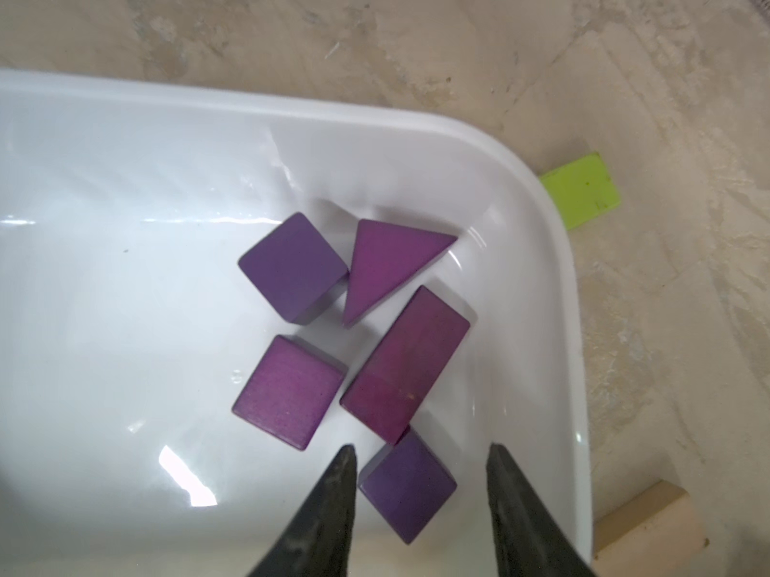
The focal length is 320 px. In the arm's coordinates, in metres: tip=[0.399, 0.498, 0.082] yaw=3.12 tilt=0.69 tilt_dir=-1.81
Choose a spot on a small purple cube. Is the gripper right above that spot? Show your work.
Small purple cube: pixel (409, 487)
Where the gripper would land: (407, 436)
Offset right in the image ≈ 0.000 m
Offset up in the image ≈ -0.018 m
Image right, in the arm's axes = (cos(yaw), sin(yaw)) = (cos(3.12), sin(3.12)) = (-1.000, 0.022)
Image up, in the arm's axes = (-sin(yaw), cos(yaw)) = (-0.022, -1.000)
Move = offset right * image right + offset up * image up = 0.000 * (-1.000, 0.022) + (-0.018) * (-0.022, -1.000) = (0.000, 0.018) m
Goal = tip + move = (0.399, 0.498) + (0.000, 0.018) = (0.399, 0.516) m
Length of the move = sqrt(0.000^2 + 0.018^2) = 0.018 m
Lined up (within 0.02 m)? 0.018 < 0.02, so yes
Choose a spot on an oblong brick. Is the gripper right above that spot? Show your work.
Oblong brick: pixel (406, 360)
Where the gripper would land: (407, 436)
Offset right in the image ≈ -0.002 m
Offset up in the image ≈ 0.030 m
Image right, in the arm's axes = (cos(yaw), sin(yaw)) = (cos(3.12), sin(3.12)) = (-1.000, 0.022)
Image up, in the arm's axes = (-sin(yaw), cos(yaw)) = (-0.022, -1.000)
Move = offset right * image right + offset up * image up = -0.002 * (-1.000, 0.022) + 0.030 * (-0.022, -1.000) = (0.001, -0.030) m
Goal = tip + move = (0.399, 0.498) + (0.001, -0.030) = (0.400, 0.468) m
Length of the move = sqrt(0.001^2 + (-0.030)^2) = 0.030 m
Lined up (within 0.02 m)? 0.030 >= 0.02, so no
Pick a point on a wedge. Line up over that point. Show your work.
Wedge: pixel (392, 260)
Where the gripper would land: (407, 436)
Offset right in the image ≈ -0.010 m
Offset up in the image ≈ 0.067 m
Image right, in the arm's axes = (cos(yaw), sin(yaw)) = (cos(3.12), sin(3.12)) = (-1.000, 0.022)
Image up, in the arm's axes = (-sin(yaw), cos(yaw)) = (-0.022, -1.000)
Move = offset right * image right + offset up * image up = -0.010 * (-1.000, 0.022) + 0.067 * (-0.022, -1.000) = (0.009, -0.067) m
Goal = tip + move = (0.399, 0.498) + (0.009, -0.067) = (0.408, 0.431) m
Length of the move = sqrt(0.009^2 + (-0.067)^2) = 0.068 m
Lined up before the move (within 0.02 m)? 0.068 >= 0.02, so no
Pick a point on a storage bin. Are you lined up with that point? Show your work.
Storage bin: pixel (567, 279)
Where the gripper would land: (407, 436)
Offset right in the image ≈ 0.044 m
Offset up in the image ≈ 0.054 m
Image right, in the arm's axes = (cos(yaw), sin(yaw)) = (cos(3.12), sin(3.12)) = (-1.000, 0.022)
Image up, in the arm's axes = (-sin(yaw), cos(yaw)) = (-0.022, -1.000)
Move = offset right * image right + offset up * image up = 0.044 * (-1.000, 0.022) + 0.054 * (-0.022, -1.000) = (-0.045, -0.053) m
Goal = tip + move = (0.399, 0.498) + (-0.045, -0.053) = (0.354, 0.445) m
Length of the move = sqrt((-0.045)^2 + (-0.053)^2) = 0.070 m
Lined up (within 0.02 m)? 0.070 >= 0.02, so no
